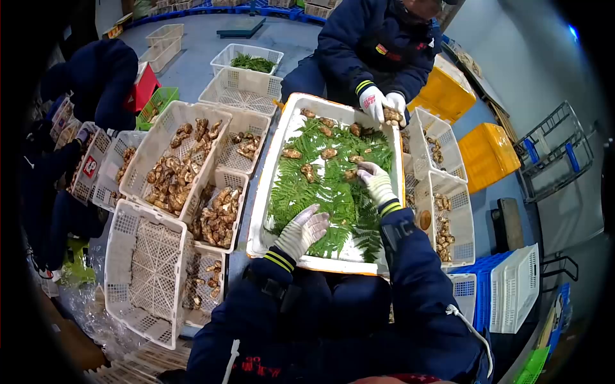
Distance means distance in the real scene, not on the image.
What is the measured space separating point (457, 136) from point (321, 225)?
1.464 metres

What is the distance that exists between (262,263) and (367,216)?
0.408 metres

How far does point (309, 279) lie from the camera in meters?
0.446

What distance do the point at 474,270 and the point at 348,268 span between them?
1.001 m

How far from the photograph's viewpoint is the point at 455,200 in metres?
0.987

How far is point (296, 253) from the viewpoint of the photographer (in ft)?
1.440

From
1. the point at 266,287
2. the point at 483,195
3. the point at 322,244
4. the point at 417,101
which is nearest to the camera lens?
the point at 266,287

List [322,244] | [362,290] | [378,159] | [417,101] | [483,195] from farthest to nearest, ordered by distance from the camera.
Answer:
[483,195] → [417,101] → [378,159] → [322,244] → [362,290]

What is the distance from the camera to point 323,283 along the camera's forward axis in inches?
19.26

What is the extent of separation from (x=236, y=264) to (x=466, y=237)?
121.5 centimetres

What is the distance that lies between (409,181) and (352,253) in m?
0.831

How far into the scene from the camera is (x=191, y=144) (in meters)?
0.776

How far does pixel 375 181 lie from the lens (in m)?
0.519

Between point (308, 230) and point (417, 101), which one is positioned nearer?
point (308, 230)

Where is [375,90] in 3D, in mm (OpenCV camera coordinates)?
(198, -344, 598)

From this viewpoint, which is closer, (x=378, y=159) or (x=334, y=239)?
(x=334, y=239)

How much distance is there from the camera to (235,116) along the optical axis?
98.8 centimetres

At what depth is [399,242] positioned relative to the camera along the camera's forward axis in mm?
415

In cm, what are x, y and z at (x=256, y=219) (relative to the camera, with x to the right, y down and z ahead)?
(-15.7, 7.6, 47.7)

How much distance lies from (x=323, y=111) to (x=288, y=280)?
61.6 cm

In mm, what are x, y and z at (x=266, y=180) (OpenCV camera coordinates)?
(-140, -24, 521)

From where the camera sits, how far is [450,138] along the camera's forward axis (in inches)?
44.03

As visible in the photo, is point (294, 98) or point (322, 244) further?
point (294, 98)
